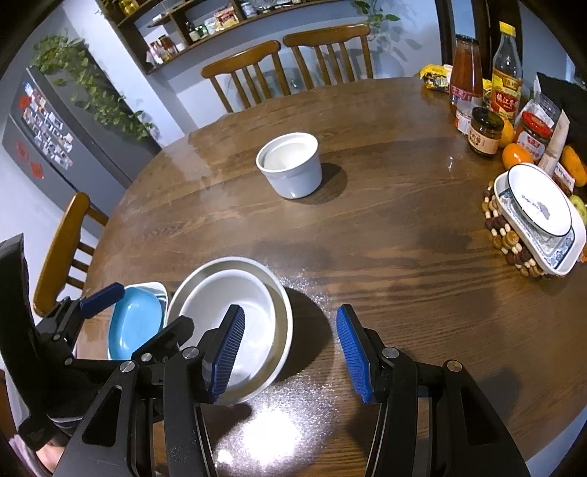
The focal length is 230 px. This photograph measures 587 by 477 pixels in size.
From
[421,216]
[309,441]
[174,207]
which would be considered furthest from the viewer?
[174,207]

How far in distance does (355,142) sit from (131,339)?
480 millimetres

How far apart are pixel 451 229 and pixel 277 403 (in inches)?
10.69

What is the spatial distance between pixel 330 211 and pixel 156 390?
262 millimetres

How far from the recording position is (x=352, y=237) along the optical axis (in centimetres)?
25.4

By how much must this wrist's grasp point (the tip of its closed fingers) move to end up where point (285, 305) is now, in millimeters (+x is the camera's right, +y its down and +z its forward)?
(-6, 7, 47)

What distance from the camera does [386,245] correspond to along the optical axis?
0.236 meters

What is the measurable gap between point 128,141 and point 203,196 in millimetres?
1210

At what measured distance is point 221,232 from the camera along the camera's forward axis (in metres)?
0.324

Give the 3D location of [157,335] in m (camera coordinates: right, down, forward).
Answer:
(-0.082, 0.052, 0.114)

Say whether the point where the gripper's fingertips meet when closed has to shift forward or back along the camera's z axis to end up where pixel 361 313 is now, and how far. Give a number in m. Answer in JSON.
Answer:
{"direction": "forward", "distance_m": 0.081}

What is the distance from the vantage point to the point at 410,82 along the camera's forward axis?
1.362 ft

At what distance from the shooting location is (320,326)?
8.52 inches

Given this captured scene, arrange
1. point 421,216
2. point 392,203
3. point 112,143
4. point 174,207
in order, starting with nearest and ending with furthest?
point 421,216, point 392,203, point 174,207, point 112,143

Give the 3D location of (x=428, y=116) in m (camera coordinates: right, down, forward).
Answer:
(0.268, -0.262, 0.325)

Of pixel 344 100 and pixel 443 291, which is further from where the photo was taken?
pixel 344 100

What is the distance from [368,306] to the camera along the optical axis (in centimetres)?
21.1

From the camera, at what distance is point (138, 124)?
1.028m

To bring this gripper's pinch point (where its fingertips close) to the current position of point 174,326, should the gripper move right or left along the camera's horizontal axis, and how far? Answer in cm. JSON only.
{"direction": "left", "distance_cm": 7.6}

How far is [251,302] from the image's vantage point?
0.781 feet

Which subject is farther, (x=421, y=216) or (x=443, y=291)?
(x=421, y=216)

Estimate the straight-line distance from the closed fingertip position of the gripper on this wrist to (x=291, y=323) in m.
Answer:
0.042

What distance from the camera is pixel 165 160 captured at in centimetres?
55.9

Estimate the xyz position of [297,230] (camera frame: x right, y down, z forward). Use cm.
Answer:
(0.8, -2.5, 28.3)

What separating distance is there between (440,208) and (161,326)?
379mm

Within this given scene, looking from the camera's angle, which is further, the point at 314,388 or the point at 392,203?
the point at 392,203

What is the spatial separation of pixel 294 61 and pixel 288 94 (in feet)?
0.813
